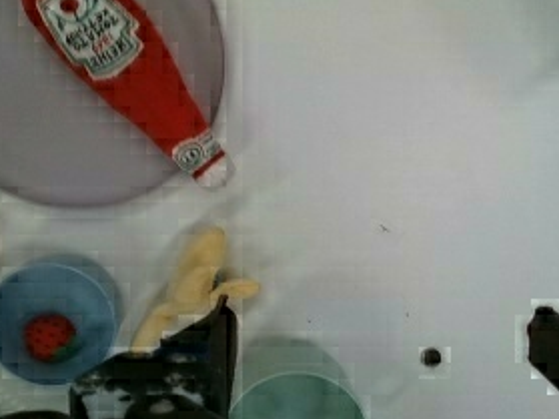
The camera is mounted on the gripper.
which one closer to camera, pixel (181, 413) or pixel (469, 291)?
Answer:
pixel (181, 413)
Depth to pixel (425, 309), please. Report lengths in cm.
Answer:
51.0cm
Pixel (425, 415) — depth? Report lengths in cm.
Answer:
50.1cm
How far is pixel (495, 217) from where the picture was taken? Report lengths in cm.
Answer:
52.1cm
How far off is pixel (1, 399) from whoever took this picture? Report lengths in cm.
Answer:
50.8cm
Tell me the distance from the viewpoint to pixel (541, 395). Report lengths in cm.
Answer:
51.3cm
